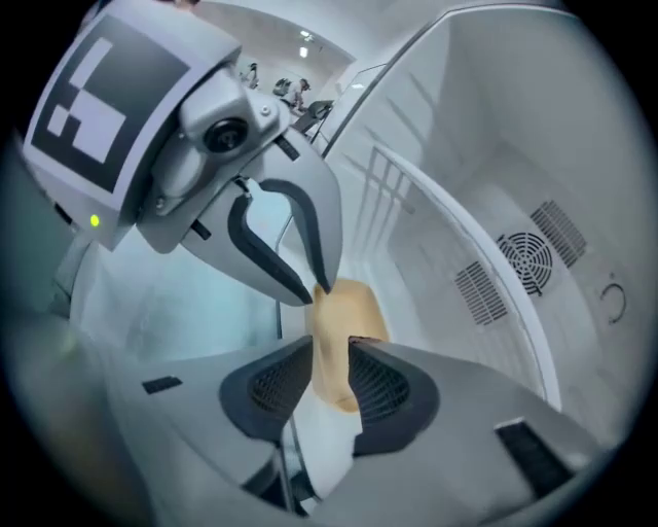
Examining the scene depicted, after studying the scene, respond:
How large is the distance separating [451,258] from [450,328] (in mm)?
111

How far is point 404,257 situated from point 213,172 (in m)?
0.303

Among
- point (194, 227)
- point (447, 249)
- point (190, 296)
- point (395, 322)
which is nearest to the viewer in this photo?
point (194, 227)

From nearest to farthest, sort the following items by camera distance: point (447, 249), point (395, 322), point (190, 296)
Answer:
point (190, 296) → point (447, 249) → point (395, 322)

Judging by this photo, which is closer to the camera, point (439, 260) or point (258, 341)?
point (258, 341)

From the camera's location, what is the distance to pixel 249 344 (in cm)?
19.3

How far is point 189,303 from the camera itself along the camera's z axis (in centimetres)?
17.5

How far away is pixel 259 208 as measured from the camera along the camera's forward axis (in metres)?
0.326

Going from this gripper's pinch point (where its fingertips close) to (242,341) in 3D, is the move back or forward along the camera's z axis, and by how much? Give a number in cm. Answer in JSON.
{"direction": "forward", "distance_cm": 8.4}

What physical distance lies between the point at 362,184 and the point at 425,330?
10.03 inches

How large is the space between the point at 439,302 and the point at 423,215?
15.2cm

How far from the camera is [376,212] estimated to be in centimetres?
24.4

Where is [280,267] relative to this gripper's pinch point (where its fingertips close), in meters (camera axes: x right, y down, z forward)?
(-0.031, -0.048, 0.007)

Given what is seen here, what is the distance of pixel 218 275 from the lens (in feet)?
0.722

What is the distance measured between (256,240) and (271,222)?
0.237 meters

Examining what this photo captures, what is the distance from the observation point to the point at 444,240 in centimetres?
22.3

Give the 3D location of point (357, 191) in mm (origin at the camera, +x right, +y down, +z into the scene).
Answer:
(38, -97, 208)

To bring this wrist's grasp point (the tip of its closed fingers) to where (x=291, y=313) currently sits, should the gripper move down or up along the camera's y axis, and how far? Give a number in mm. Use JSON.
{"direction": "down", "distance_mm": 28}

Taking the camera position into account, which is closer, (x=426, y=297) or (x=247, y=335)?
(x=247, y=335)

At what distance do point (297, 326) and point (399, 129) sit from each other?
29.7 cm

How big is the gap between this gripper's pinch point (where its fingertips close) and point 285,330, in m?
0.128

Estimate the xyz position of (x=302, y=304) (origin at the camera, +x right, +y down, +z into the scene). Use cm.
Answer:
(-2.3, 3.6, 12.6)

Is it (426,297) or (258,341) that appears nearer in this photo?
(258,341)

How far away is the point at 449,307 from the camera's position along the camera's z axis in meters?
0.204

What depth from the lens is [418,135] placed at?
0.148 meters

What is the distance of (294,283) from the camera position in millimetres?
118

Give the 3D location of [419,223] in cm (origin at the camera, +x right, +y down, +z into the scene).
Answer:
(16.5, -6.8, 25.9)
